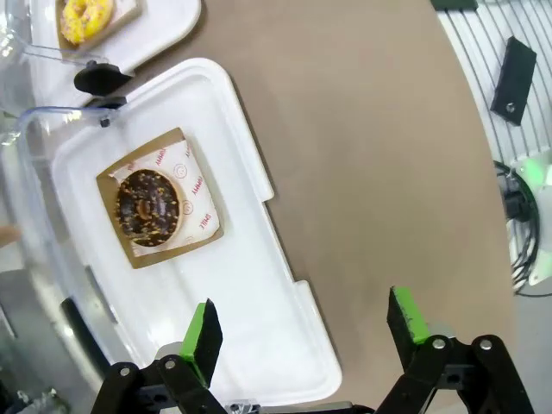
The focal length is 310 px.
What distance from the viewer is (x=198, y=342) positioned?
0.359 ft

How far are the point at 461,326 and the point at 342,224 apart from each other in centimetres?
22.2

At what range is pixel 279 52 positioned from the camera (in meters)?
0.32

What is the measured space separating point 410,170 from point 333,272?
144 millimetres

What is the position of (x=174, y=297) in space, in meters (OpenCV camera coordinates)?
(-0.116, 0.103, 0.360)

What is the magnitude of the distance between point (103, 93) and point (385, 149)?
33.9 centimetres

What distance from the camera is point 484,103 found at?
0.43 meters

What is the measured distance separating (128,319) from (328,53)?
0.41m

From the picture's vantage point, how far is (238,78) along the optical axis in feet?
1.06

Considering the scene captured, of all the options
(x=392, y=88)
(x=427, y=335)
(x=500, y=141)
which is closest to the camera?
(x=427, y=335)

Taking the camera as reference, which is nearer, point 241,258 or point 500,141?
point 241,258

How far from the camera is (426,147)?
0.32 metres

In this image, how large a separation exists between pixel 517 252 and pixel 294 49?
0.47m

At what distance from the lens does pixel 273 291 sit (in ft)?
1.15

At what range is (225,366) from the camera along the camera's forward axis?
36.8 centimetres

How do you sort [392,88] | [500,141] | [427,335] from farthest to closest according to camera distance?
[500,141] > [392,88] > [427,335]

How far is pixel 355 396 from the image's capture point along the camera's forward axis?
0.38 m

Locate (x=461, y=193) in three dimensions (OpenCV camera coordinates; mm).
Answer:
(223, -23, 318)

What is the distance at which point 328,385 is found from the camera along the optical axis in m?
0.36

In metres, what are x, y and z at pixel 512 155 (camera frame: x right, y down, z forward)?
(0.431, -0.103, 0.432)

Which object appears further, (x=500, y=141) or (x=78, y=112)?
(x=500, y=141)

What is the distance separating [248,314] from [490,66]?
1.881 feet
